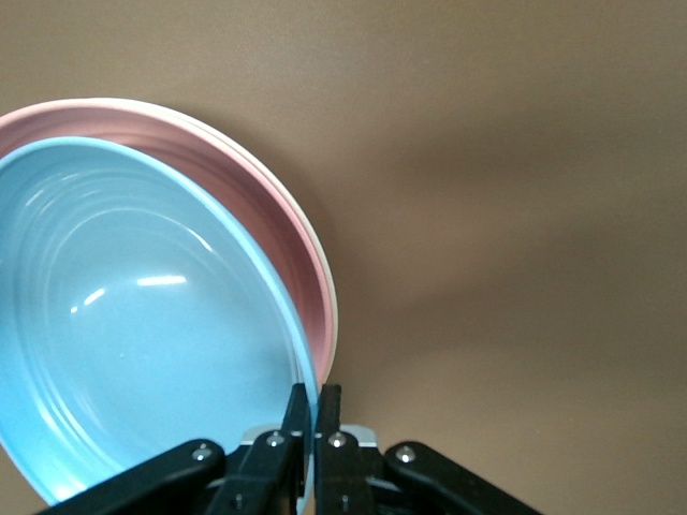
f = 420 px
- In three-dimensional space, how far apart are point (612, 329) and point (278, 469)?
- ~18.3 centimeters
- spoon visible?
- no
